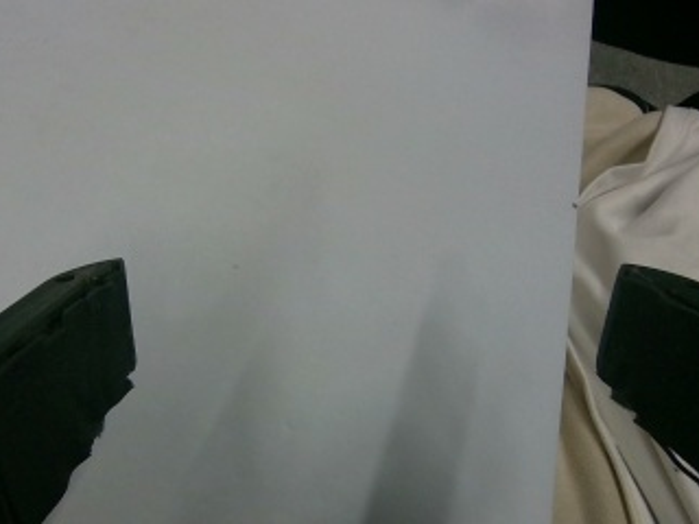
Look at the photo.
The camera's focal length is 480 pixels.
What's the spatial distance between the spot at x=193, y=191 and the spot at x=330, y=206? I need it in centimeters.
4.9 centimeters

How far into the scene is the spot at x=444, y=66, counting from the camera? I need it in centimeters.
22.9 centimeters

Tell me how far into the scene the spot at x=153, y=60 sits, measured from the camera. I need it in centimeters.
19.5 centimeters

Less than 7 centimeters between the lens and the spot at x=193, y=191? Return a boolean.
False

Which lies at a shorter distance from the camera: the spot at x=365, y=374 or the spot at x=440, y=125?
The spot at x=365, y=374

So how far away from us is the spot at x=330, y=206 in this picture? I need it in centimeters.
17.2 centimeters

